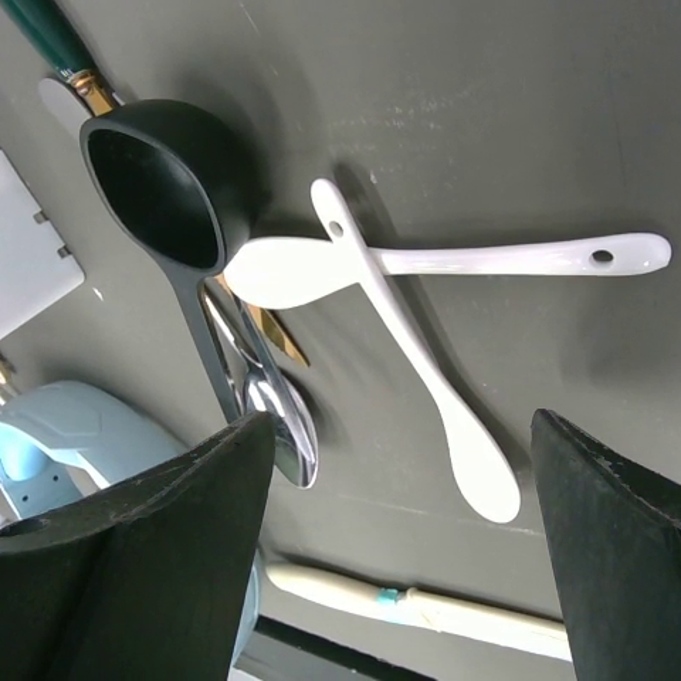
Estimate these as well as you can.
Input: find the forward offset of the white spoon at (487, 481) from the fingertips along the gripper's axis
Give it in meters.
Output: 0.006
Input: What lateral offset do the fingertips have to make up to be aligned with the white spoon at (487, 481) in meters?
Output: right by 0.028
